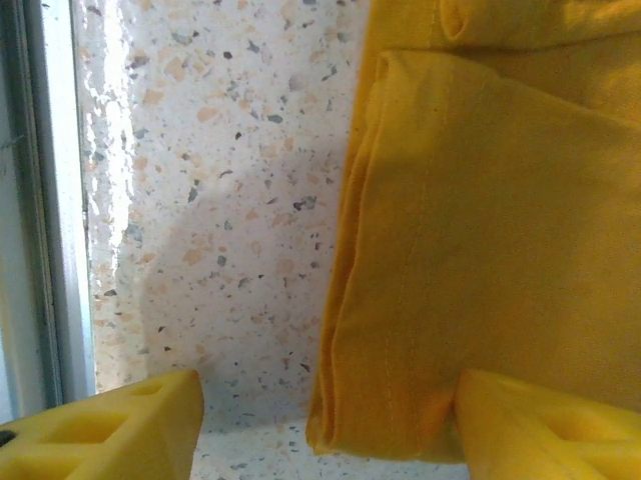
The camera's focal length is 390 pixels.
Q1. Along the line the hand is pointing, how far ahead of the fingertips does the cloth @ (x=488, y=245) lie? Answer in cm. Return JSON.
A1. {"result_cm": 1.5}

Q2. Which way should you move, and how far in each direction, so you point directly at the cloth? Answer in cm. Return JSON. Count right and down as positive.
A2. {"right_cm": 3.8, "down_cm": -3.1}

